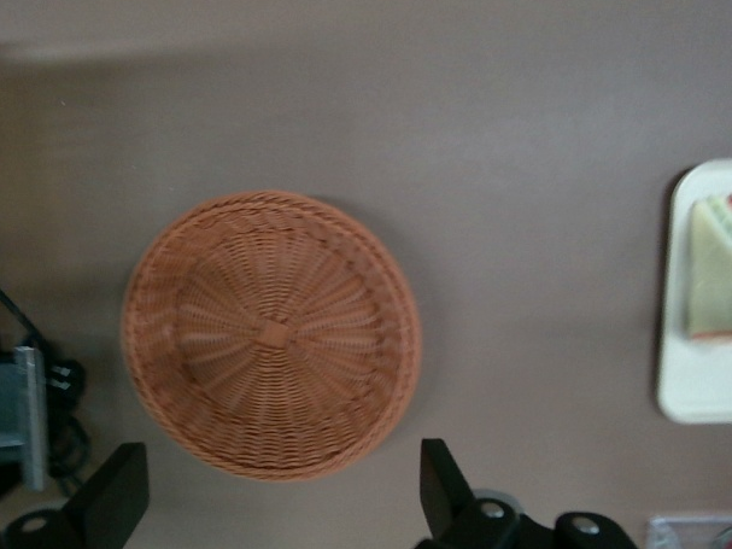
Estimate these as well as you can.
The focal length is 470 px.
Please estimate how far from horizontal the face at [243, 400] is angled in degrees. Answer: 3
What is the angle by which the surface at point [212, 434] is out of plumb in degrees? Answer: 33
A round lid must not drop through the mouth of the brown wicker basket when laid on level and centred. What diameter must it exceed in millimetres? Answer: 272
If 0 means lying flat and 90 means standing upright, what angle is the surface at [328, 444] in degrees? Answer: 53
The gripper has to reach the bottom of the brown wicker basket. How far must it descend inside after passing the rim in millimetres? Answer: 45
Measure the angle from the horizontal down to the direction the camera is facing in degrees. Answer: 81
